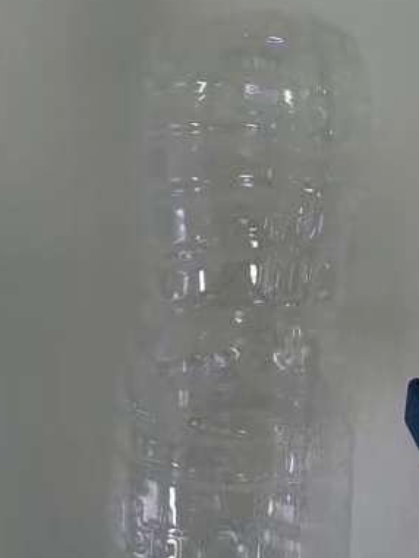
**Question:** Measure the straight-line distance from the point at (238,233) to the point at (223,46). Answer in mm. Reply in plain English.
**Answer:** Straight line: 65 mm.

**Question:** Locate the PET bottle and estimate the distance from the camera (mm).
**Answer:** (240,355), 186 mm

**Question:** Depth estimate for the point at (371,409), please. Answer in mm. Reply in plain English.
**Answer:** Around 185 mm.

